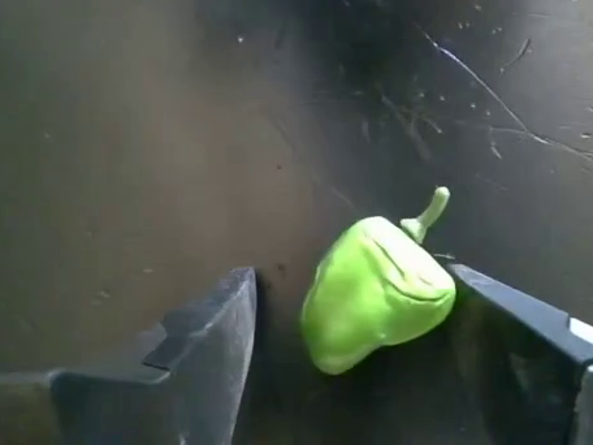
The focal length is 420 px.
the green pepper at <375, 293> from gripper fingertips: 0.7 inches
